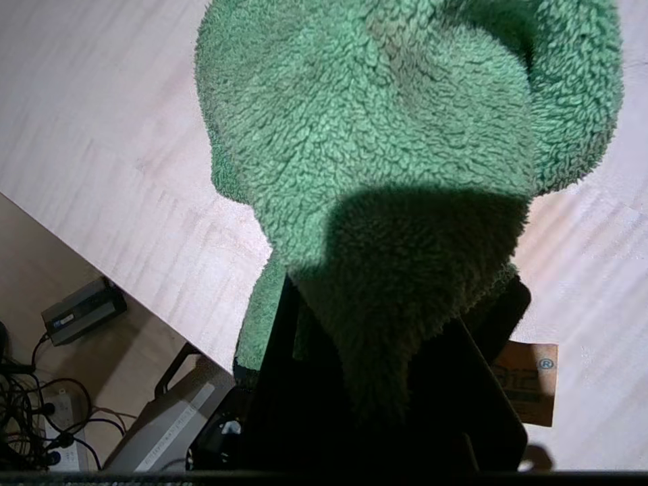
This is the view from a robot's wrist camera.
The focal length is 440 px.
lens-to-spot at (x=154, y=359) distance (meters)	1.04
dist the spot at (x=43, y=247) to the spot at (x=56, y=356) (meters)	0.28
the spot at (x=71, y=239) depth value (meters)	0.29
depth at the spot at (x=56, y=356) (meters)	1.11
